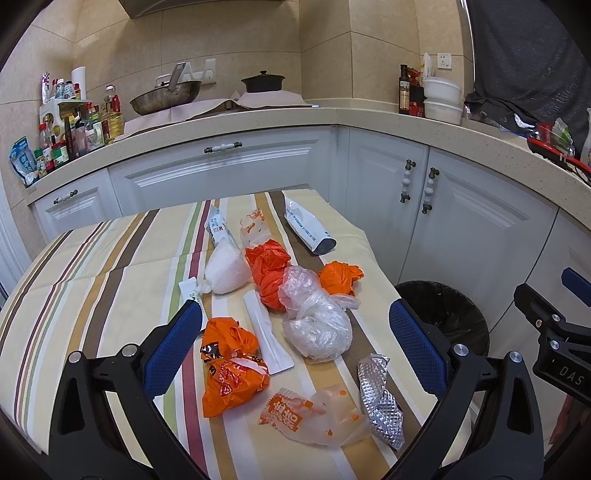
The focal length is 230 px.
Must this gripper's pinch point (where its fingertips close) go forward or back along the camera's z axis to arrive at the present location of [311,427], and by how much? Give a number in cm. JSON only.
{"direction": "back", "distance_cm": 3.3}

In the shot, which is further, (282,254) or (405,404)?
(282,254)

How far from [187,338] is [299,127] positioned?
737 mm

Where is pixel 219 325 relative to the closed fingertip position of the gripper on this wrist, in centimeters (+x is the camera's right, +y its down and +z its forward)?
(-5.5, 2.7, 1.9)

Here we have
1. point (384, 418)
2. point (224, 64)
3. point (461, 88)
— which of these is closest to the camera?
point (384, 418)

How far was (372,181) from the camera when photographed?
0.68 m

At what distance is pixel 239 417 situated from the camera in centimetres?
12.7

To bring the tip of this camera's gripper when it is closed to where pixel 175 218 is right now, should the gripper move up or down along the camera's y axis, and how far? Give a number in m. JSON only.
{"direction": "up", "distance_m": 0.075}

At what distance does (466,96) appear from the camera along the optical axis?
0.62 m

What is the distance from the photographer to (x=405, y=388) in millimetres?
139

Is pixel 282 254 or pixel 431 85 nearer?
pixel 282 254

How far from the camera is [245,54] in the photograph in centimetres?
89.6

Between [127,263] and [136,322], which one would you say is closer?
[136,322]

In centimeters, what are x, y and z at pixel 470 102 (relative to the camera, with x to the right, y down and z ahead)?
(70.2, -55.2, 59.4)

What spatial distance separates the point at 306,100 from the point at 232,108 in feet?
2.02

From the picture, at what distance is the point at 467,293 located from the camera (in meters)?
0.42

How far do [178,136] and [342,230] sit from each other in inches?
21.23

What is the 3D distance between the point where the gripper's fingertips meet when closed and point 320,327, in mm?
53

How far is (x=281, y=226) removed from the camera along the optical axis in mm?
361

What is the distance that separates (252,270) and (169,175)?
549 mm

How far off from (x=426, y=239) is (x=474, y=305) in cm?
21.6

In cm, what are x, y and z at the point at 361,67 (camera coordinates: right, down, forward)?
(26.5, -69.8, 70.8)

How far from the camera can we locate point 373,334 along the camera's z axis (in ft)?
0.62

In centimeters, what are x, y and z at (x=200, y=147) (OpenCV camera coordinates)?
(-28.9, -27.5, 60.2)

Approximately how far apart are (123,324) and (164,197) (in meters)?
0.54

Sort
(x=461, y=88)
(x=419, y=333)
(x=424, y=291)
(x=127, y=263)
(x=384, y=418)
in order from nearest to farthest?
1. (x=419, y=333)
2. (x=384, y=418)
3. (x=127, y=263)
4. (x=424, y=291)
5. (x=461, y=88)

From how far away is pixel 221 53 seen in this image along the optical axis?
84.3 cm
